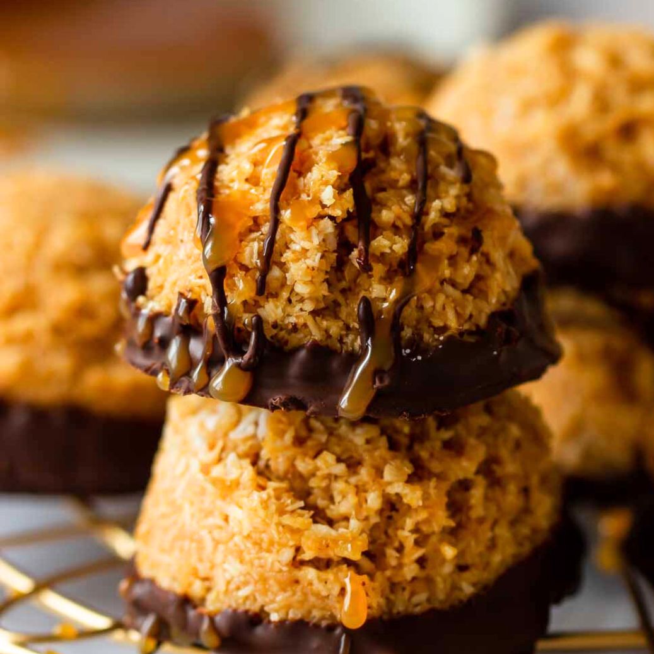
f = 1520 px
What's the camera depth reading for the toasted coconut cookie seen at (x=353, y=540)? about 16.3 centimetres
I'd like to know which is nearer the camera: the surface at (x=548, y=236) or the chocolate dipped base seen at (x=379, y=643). the chocolate dipped base seen at (x=379, y=643)
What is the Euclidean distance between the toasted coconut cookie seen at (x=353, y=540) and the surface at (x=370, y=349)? about 2.2 centimetres
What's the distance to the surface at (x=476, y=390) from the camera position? about 16.0 centimetres
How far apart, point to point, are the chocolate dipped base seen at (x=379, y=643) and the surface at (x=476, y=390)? about 2.9 centimetres
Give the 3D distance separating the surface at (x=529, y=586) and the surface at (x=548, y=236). about 5.5 centimetres
